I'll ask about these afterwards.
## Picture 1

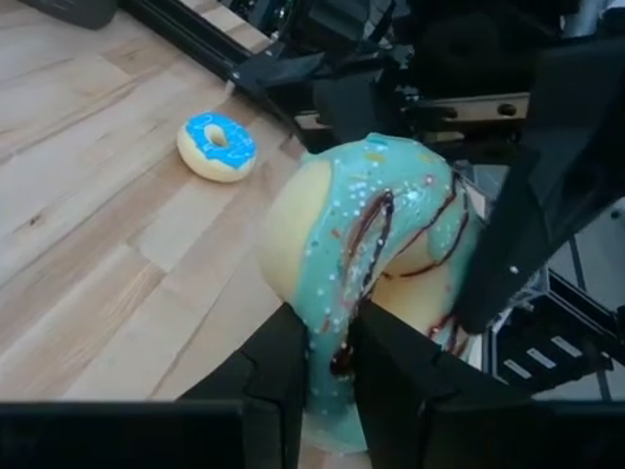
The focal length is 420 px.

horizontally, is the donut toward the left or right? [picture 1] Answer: Left
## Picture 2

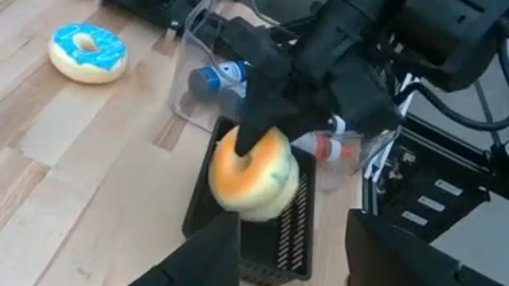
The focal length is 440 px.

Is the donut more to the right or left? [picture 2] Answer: Left
